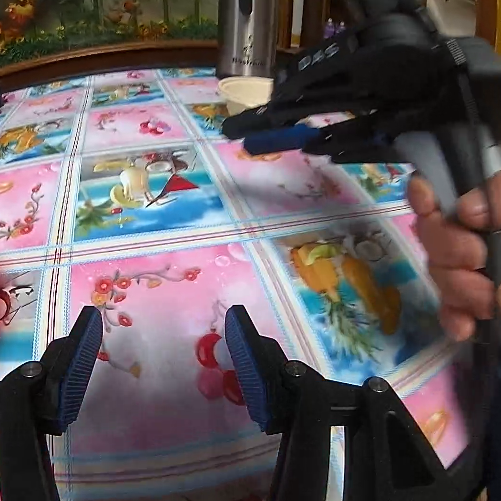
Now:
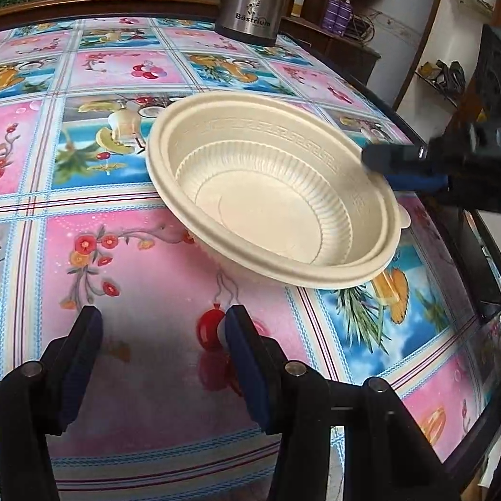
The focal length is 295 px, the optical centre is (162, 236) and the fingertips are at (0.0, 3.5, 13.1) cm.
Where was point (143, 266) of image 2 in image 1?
[152, 301]
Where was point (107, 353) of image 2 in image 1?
[121, 370]
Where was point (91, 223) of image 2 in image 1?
[108, 269]
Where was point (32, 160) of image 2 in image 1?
[56, 216]
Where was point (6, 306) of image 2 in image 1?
[39, 337]
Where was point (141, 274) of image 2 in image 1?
[150, 307]
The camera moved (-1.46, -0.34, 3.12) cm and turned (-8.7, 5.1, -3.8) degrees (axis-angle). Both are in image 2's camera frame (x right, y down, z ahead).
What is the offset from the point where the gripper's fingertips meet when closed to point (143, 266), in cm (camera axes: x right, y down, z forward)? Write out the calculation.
In image 1: (152, 301)
Lens distortion: small
Without the rotation = (152, 301) rotated by (8.7, -5.1, 3.8) degrees = (123, 254)
Disparity in x = 123 - 143 = -20 px
Pixels from centre = 123 - 162 = -39 px
Depth = (focal length · move right - pixels from centre · move ahead) / disparity = (295 · (-1.46) - (-39) · 3.12) / (-20) = (-430.7 - (-121.68)) / (-20) = -309.02 / (-20) = 15.5 cm
Right of the camera = (x - centre x) · depth / focal length = (143 - 162) · 15.5 / 295 = -1.0 cm
Down from the camera = (y - centre y) · depth / focal length = (266 - 236) · 15.5 / 295 = 1.6 cm
From the fingertips = (right, down, depth) - fingertips = (-1.0, 1.6, 15.5) - (0.0, 3.5, 13.1) = (-1.0, -1.9, 2.4) cm
Between the fingers? no
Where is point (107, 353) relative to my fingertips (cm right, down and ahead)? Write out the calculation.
In image 1: (121, 370)
Lens distortion: too large to triangulate
Depth by eye ≈ 11.9 cm
Right of the camera ≈ -2.4 cm
Down from the camera ≈ 5.1 cm
From the fingertips = (right, down, depth) - fingertips = (-2.4, 5.1, 11.9) - (0.0, 3.5, 13.1) = (-2.4, 1.6, -1.2) cm
Between the fingers? maybe
